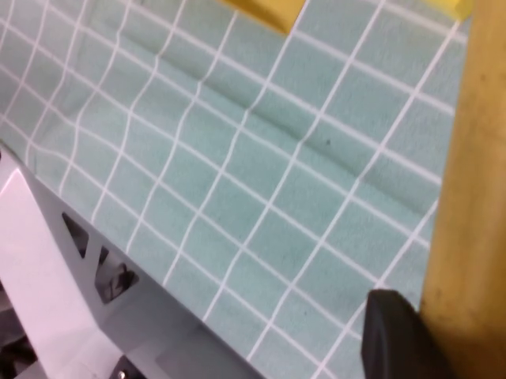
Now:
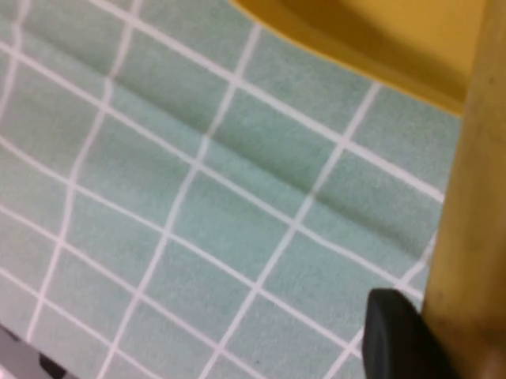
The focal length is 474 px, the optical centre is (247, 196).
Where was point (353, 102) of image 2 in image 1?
[271, 62]
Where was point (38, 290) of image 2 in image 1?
[103, 185]
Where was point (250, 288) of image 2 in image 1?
[217, 172]
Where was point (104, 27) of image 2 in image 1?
[160, 31]
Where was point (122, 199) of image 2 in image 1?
[157, 122]
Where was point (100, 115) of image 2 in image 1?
[152, 76]
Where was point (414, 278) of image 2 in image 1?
[299, 157]
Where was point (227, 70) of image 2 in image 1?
[214, 49]
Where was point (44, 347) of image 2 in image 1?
[101, 224]
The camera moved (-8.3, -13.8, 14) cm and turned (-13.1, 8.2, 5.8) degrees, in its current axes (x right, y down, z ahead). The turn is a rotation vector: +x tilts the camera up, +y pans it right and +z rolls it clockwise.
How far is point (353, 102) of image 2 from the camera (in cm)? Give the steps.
Same point in image 1: (271, 62)
Lens distortion: small
Without the rotation = (271, 62) rotated by (13.1, -8.2, -5.8) degrees = (181, -65)
Disparity in x = 181 - 353 = -172 px
Pixels from centre = 181 - 247 = -66 px
Depth = (focal length * move right - pixels from centre * move ahead) / disparity = (474 * (-8.3) - (-66) * 14) / (-172) = (-3934.2 - (-924)) / (-172) = -3010.2 / (-172) = 17.5 cm
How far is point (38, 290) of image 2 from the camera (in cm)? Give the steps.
Same point in image 1: (103, 185)
Lens distortion: small
Without the rotation = (103, 185) rotated by (13.1, -8.2, -5.8) degrees = (13, 90)
Disparity in y = 90 - 290 = -200 px
Pixels from centre = 90 - 196 = -106 px
Depth = (focal length * move down - pixels from centre * move ahead) / disparity = (474 * (-13.8) - (-106) * 14) / (-200) = (-6541.2 - (-1484)) / (-200) = -5057.2 / (-200) = 25.3 cm
